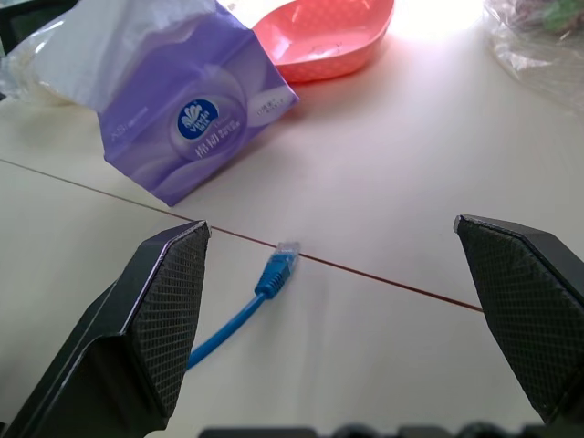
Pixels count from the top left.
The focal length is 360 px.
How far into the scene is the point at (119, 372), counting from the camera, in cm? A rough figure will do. 6 cm.
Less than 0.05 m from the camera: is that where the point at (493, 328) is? No.
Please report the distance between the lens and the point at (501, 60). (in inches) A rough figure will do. 11 in.
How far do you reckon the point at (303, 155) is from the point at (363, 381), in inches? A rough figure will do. 7 in.
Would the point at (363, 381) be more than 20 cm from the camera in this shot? No.
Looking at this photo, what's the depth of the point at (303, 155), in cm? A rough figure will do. 27 cm.
